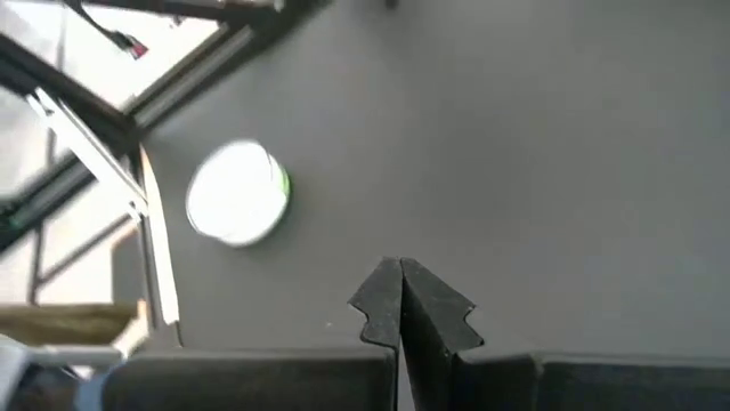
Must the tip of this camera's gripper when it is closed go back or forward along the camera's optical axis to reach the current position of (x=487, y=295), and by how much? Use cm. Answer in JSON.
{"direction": "forward", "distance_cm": 11.0}

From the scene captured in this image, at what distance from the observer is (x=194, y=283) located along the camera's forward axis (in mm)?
319

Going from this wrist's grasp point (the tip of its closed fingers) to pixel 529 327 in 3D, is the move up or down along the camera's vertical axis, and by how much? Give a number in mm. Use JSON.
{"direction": "down", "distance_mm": 47}

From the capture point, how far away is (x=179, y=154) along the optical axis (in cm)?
40.5

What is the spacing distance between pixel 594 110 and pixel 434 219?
0.410ft

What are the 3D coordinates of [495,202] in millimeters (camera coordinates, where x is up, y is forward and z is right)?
(3, 239, 85)

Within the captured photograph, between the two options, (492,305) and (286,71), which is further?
(286,71)

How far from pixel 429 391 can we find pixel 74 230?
2.49 m

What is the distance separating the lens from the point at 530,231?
0.22 metres

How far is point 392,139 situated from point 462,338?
0.24 m

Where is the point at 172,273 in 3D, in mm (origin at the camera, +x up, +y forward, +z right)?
(-60, 336, -175)

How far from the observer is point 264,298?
0.929 feet

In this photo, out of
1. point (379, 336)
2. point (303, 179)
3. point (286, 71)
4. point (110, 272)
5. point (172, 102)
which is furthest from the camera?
point (110, 272)

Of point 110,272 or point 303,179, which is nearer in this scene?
point 303,179

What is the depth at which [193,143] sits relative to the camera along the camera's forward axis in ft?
1.32

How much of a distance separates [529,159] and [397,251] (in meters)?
0.11

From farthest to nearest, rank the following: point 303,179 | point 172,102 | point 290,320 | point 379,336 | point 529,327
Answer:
point 172,102
point 303,179
point 290,320
point 529,327
point 379,336

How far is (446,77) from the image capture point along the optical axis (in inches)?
11.71

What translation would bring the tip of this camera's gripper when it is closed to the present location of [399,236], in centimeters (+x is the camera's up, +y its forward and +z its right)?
(-0.2, 14.8, 1.4)

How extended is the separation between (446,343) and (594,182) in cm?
20.4

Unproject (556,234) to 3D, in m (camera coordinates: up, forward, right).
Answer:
(-0.016, 0.217, 0.113)

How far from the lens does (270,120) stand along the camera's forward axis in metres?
0.36

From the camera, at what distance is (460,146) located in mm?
267

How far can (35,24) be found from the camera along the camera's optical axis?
11.669ft

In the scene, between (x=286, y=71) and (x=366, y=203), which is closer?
(x=366, y=203)

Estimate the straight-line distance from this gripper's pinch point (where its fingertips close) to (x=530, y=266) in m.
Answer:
0.14

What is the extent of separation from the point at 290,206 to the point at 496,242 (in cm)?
16.7
